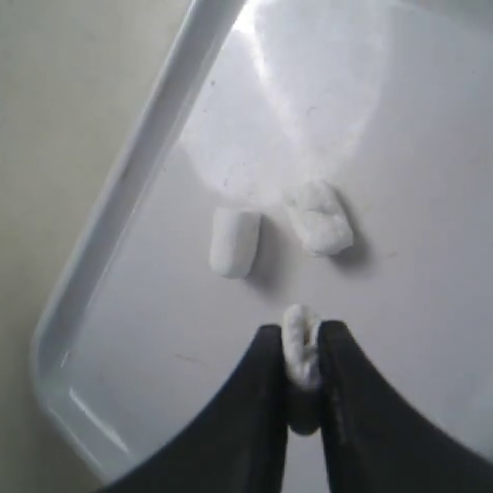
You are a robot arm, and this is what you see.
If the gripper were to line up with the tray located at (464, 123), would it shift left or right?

right

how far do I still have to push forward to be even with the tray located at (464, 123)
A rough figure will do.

76 mm

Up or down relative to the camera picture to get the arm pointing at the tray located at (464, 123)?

up

